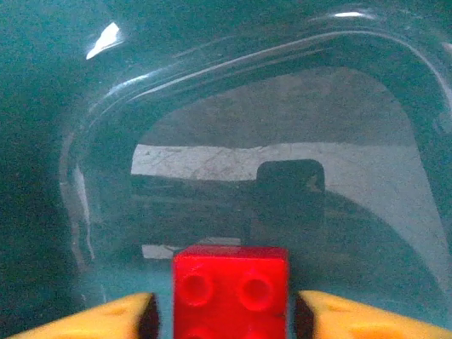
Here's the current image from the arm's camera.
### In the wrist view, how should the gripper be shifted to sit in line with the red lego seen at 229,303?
0 mm to the right, 7 mm up

